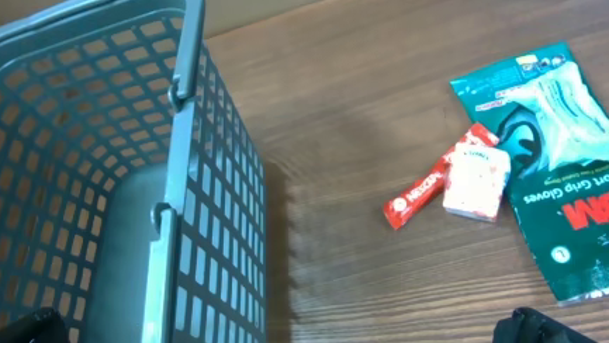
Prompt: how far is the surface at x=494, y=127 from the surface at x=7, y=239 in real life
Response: Best guess: 55 cm.

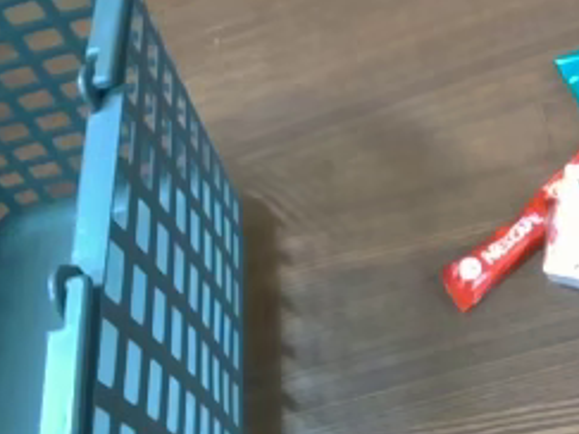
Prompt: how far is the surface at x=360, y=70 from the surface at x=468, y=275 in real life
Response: Best guess: 22 cm.

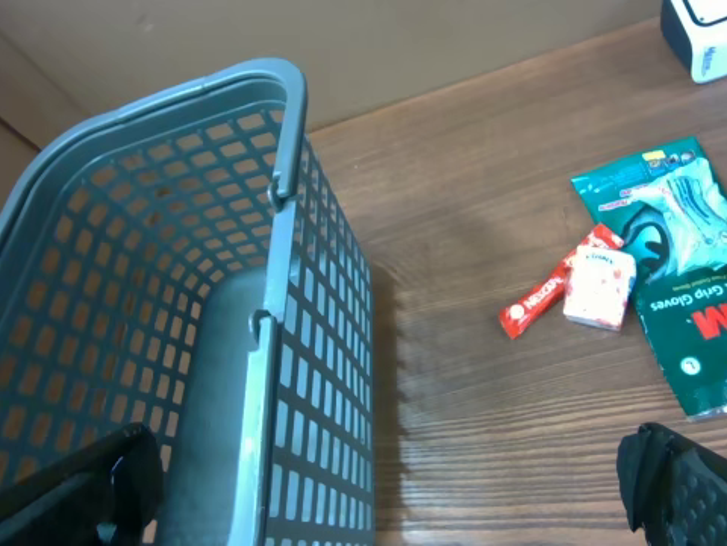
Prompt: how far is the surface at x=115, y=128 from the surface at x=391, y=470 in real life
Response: Best guess: 42 cm.

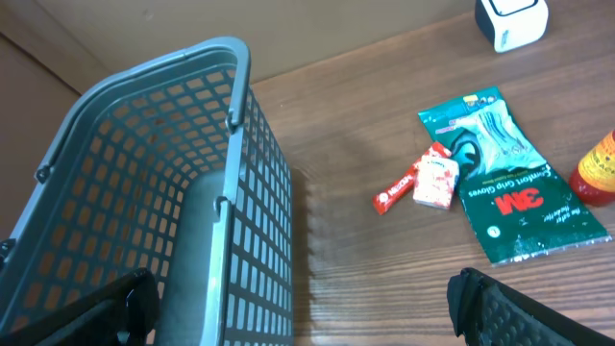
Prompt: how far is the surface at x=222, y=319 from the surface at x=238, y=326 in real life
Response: Best guess: 6 cm.

